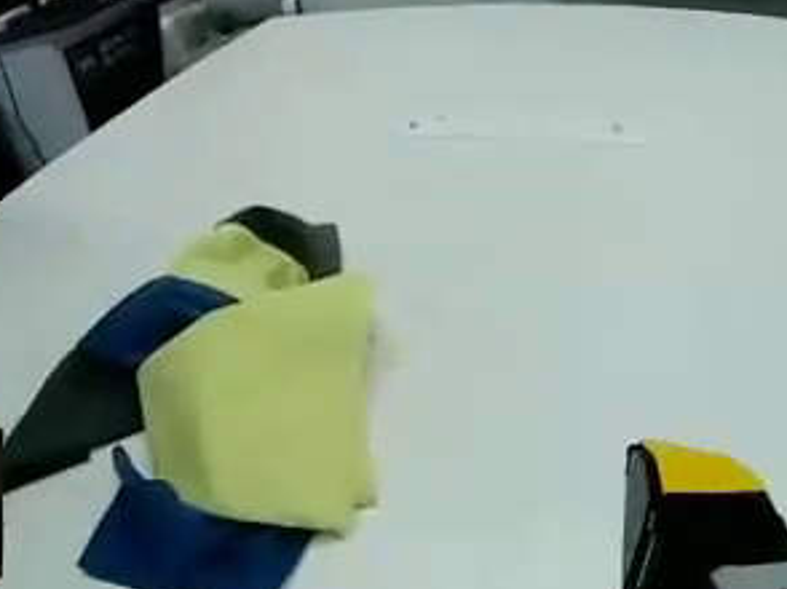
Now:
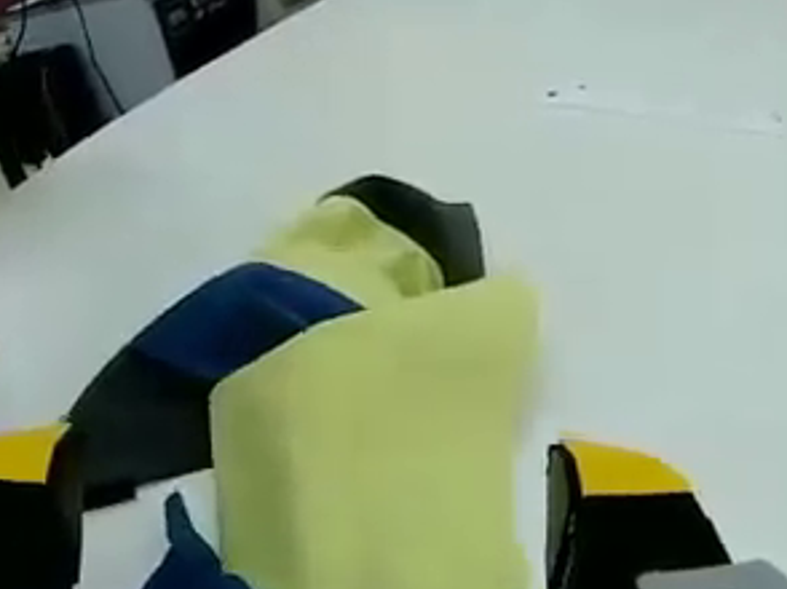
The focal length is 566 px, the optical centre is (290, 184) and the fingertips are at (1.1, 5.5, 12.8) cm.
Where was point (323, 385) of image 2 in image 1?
[215, 357]
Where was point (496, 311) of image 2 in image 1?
[339, 296]
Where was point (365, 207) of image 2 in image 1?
[249, 231]
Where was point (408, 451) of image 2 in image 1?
[280, 398]
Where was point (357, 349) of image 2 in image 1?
[236, 329]
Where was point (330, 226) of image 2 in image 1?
[222, 246]
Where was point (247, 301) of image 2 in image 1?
[159, 304]
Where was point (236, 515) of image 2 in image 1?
[164, 454]
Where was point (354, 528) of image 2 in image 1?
[247, 457]
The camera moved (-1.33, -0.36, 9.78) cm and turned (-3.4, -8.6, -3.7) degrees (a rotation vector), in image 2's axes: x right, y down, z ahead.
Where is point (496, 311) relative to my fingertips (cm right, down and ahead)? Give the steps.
Match in image 1: (339, 296)
Lens distortion: too large to triangulate
Estimated depth ~ 22.9 cm
Right of the camera ~ 8.9 cm
Down from the camera ~ 5.5 cm
From the fingertips = (right, down, depth) - fingertips = (8.9, 5.5, 22.9) - (1.1, 5.5, 12.8) = (7.8, 0.0, 10.1) cm
Between the fingers? no
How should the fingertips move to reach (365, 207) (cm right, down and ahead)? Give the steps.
Match in image 1: (249, 231)
Lens distortion: small
Without the rotation = (249, 231) rotated by (3.4, 8.6, 3.7) degrees = (332, 197)
Shift in x = 332 - 365 = -33 px
Pixels from centre = 332 - 290 = 42 px
Depth = (focal length * move right - pixels from centre * move ahead) / shift = (566 * (-1.33) - 42 * 9.78) / (-33) = (-752.78 - 410.76) / (-33) = -1163.54 / (-33) = 35.3 cm
Right of the camera = (x - centre x) * depth / focal length = (365 - 290) * 35.3 / 566 = 4.7 cm
Down from the camera = (y - centre y) * depth / focal length = (207 - 184) * 35.3 / 566 = 1.4 cm
From the fingertips = (right, down, depth) - fingertips = (4.7, 1.4, 35.3) - (1.1, 5.5, 12.8) = (3.6, -4.1, 22.5) cm
Between the fingers? no
